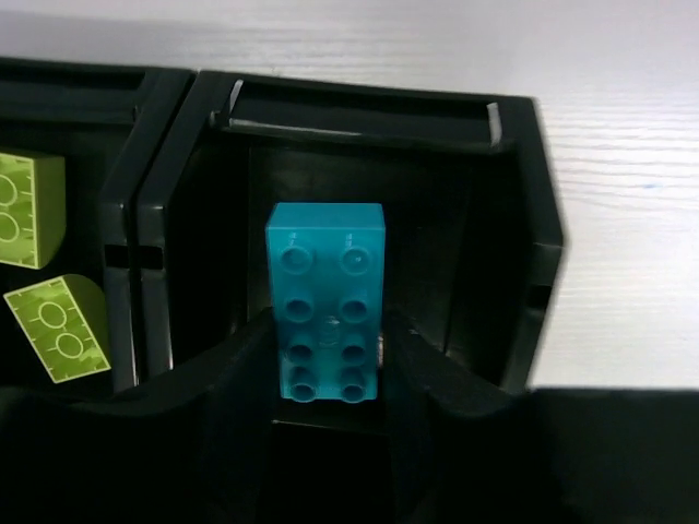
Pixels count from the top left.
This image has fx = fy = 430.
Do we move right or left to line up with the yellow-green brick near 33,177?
left
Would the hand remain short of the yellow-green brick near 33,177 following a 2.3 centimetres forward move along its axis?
Yes.
